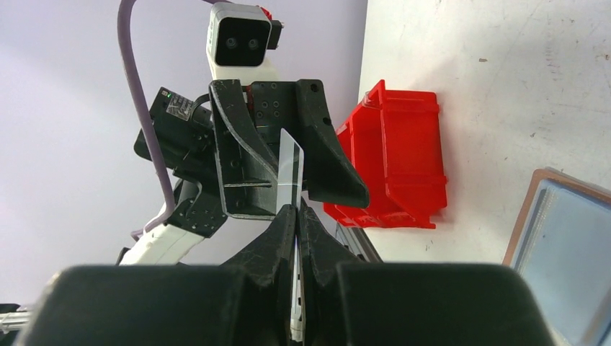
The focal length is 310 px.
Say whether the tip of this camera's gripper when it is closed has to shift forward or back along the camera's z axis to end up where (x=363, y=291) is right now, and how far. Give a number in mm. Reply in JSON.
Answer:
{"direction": "back", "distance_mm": 118}

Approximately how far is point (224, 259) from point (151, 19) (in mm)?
596

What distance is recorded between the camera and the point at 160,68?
0.67 m

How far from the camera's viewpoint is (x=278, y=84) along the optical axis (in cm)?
25.8

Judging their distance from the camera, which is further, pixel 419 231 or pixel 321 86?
pixel 419 231

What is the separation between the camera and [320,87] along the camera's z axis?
26.5cm

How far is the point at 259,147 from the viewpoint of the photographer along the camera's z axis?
8.01 inches

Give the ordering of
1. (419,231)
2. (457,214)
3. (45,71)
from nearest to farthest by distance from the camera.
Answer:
(457,214)
(419,231)
(45,71)

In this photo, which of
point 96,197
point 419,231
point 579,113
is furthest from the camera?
point 96,197

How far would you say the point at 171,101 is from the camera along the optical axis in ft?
0.94

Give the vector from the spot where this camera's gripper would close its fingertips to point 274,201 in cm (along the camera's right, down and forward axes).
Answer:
(-1.5, 0.0, 5.0)

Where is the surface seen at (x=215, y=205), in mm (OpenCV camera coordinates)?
(-97, 37, 343)

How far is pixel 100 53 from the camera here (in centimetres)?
64.4

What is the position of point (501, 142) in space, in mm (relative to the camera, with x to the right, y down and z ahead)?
(185, -28, 289)

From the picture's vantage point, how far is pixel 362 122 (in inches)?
18.99

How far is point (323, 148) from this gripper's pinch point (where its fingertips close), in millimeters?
90

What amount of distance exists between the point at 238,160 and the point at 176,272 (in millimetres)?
206

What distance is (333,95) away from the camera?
0.74 meters

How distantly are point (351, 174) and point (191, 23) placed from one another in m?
0.60

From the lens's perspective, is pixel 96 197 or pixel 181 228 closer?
pixel 181 228

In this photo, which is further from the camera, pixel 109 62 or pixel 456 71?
pixel 109 62

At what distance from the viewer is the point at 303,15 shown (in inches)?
26.59

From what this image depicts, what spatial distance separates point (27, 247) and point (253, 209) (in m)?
0.84

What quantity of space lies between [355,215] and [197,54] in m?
0.48

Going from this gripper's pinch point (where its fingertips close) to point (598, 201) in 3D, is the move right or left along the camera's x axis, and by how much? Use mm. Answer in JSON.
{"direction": "right", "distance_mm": 199}

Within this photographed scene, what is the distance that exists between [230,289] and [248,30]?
0.24 metres

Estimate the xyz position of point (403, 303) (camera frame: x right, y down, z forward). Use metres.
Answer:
(0.010, 0.013, 0.031)
